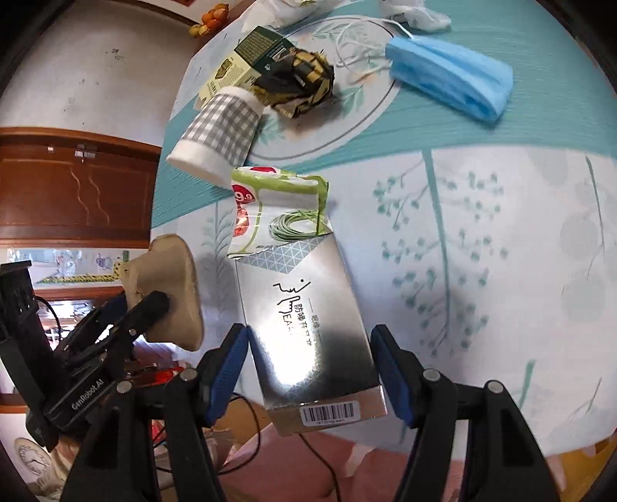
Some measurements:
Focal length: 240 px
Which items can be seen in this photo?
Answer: A silver box, a checked paper cup, a blue face mask, a green packet, a crumpled black and gold wrapper and a black gripper are among the items in view.
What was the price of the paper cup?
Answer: The photo does not show its price.
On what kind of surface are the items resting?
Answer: They are resting on a table covered with a white and teal cloth that has a plant pattern.
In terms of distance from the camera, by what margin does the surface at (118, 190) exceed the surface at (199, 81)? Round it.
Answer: 45 inches
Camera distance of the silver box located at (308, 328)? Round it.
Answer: 4 inches
